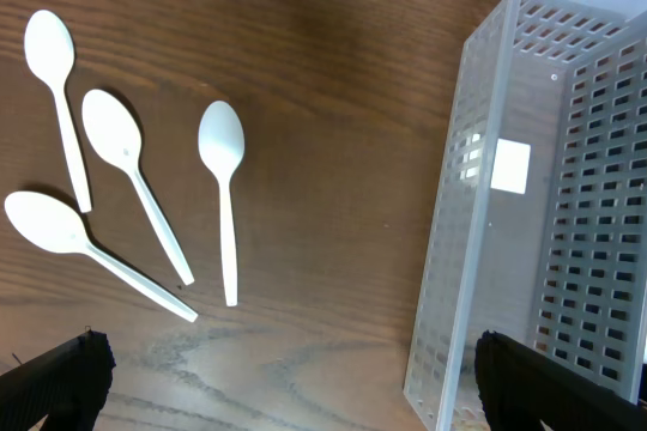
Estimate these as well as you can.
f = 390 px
- Tell me the sideways distance I'd have to cover to line up with the white plastic spoon near (x=221, y=131). A rough figure will do.
- Close to 6 cm left.
- depth from camera for the white plastic spoon near (x=221, y=131)
A rough figure will do.
- Roughly 32 cm from the viewpoint.
